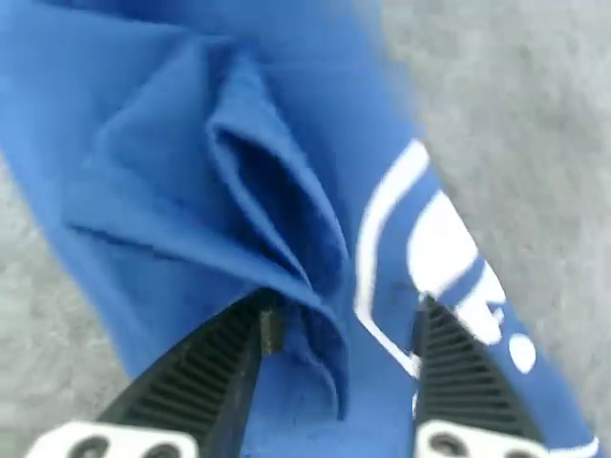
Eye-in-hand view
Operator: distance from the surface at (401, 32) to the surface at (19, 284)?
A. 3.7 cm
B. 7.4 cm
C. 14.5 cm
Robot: C. 14.5 cm
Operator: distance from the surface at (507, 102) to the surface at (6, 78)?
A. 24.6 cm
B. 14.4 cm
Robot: B. 14.4 cm
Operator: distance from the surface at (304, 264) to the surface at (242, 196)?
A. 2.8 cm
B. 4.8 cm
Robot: A. 2.8 cm
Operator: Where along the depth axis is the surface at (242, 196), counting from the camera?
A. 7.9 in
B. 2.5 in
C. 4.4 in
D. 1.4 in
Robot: C. 4.4 in
